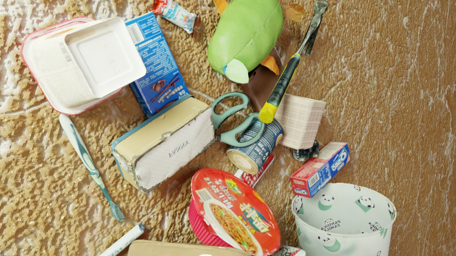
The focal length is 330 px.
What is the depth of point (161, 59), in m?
0.517
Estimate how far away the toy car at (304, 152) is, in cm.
82.7
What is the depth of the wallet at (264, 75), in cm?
71.6
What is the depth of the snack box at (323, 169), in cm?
85.9
